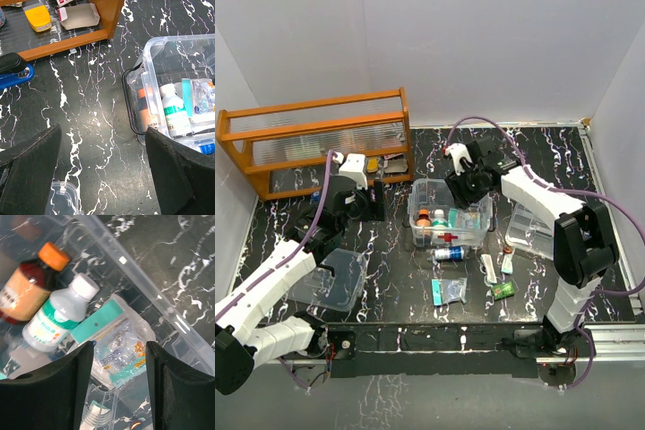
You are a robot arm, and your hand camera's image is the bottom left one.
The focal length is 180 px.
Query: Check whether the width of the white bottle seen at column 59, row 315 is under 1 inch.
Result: no
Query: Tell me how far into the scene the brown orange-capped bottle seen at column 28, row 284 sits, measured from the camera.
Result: Roughly 18.5 centimeters from the viewpoint.
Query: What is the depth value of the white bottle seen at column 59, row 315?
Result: 19.1 centimeters from the camera.
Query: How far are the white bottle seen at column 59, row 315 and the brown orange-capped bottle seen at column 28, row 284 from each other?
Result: About 4.6 centimeters, straight-line.
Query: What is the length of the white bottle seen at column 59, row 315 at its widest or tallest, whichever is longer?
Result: Roughly 10.4 centimeters at its longest.
